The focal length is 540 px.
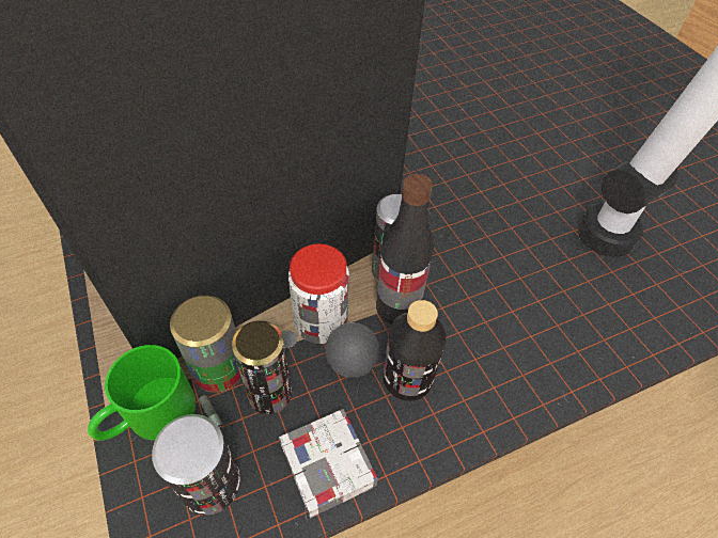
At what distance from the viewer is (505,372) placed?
69.3cm

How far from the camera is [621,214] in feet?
2.512

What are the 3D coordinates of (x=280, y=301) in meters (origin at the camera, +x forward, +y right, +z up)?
(0.742, -0.108, -0.045)

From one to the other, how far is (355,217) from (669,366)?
44.1 cm

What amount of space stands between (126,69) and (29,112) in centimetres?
7.4

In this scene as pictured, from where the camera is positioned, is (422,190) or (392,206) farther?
(392,206)

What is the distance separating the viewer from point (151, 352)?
615mm

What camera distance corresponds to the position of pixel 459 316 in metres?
0.741

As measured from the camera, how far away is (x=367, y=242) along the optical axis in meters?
0.773

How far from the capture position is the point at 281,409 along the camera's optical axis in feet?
2.116

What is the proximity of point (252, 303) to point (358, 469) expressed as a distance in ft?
0.818

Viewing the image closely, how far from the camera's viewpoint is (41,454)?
125.0 centimetres

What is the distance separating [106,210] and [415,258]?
0.323 metres

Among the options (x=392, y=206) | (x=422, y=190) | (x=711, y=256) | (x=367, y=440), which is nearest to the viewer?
(x=422, y=190)

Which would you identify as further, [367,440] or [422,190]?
[367,440]

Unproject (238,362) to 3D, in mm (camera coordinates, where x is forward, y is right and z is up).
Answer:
(554, -123, -96)

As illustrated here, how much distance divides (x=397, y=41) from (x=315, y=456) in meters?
0.442

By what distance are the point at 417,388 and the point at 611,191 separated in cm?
38.0

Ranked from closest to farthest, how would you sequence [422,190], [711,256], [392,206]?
[422,190], [392,206], [711,256]

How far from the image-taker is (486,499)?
1.232 m

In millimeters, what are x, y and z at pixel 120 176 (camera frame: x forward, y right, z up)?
(455, -203, 79)

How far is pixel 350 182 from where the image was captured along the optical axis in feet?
2.146
